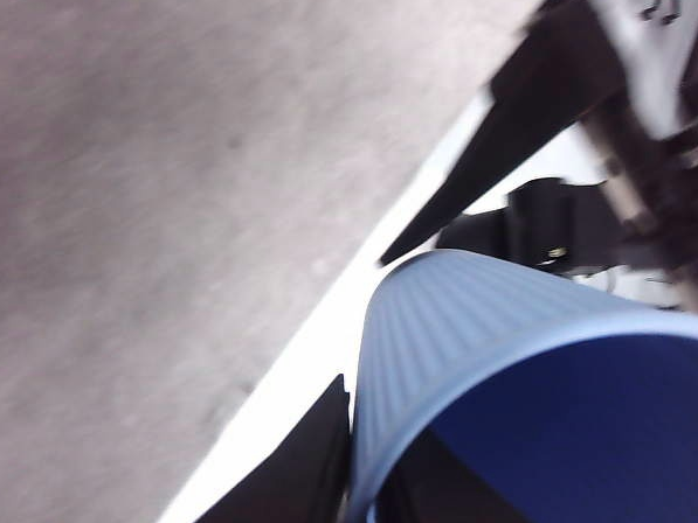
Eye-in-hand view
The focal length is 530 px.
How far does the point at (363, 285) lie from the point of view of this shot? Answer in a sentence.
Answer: The range from the camera to the point at (363, 285) is 42.4 centimetres.
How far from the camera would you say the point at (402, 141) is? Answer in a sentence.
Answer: From where the picture was taken, the point at (402, 141) is about 47.0 centimetres away.
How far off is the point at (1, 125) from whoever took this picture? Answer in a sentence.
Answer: The point at (1, 125) sits 27.0 centimetres from the camera.
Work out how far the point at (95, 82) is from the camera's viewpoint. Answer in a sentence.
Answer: The range from the camera to the point at (95, 82) is 30.2 centimetres.
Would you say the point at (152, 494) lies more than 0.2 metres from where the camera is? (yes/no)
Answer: yes
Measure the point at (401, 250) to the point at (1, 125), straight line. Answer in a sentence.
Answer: Taking depth into account, the point at (401, 250) and the point at (1, 125) are 21.3 centimetres apart.
